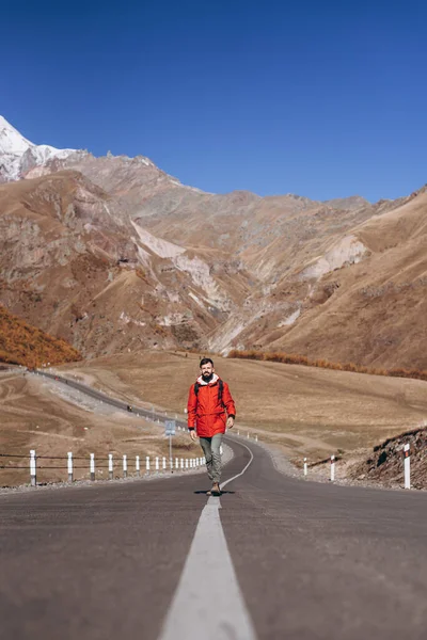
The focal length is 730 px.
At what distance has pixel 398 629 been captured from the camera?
2918 mm

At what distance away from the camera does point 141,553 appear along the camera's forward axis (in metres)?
4.98

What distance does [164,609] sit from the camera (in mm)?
3164

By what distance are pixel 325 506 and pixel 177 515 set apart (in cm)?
327

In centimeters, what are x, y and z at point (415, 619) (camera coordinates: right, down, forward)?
(86, 127, 308)

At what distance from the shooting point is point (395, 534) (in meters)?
6.51

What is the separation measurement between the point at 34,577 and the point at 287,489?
48.7 ft

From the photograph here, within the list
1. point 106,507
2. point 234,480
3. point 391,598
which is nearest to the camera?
point 391,598

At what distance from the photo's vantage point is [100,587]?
373cm

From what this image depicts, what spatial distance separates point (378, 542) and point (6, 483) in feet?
112

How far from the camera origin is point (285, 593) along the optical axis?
140 inches

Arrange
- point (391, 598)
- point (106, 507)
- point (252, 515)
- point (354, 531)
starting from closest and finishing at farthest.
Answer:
point (391, 598)
point (354, 531)
point (252, 515)
point (106, 507)

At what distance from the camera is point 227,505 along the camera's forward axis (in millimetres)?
10383

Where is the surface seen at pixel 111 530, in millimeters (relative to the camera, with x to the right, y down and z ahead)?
(-900, 1862, 6430)

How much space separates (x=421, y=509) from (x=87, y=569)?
7.61 m

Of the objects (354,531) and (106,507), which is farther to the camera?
(106,507)

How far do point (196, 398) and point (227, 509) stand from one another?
3.99 m

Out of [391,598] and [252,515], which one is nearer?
[391,598]

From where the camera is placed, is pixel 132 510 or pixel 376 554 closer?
pixel 376 554

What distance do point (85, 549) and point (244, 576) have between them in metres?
1.58

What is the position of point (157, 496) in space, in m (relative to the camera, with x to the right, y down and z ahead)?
(-0.98, 3.08, 12.67)

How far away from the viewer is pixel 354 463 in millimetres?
32906

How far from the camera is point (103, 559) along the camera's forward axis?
4.65 m
